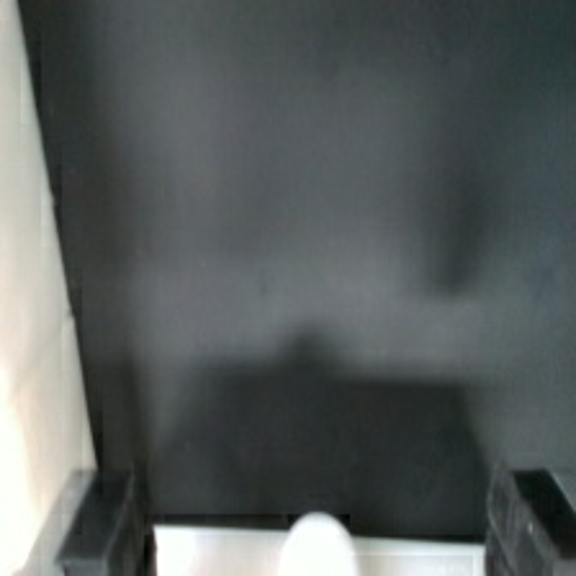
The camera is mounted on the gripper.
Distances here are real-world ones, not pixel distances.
I'd like to know the distance between pixel column 531, row 371 and pixel column 477, row 353. 15 mm
Looking at this photo, what's the depth of pixel column 19, row 453? 90 mm
From this vantage point, how far off is pixel column 520, row 371? 107 mm
How far from the camera would you say pixel column 358, row 237 is? 100 mm
Distance from camera to pixel column 268, row 333: does it exceed 270 mm? nope
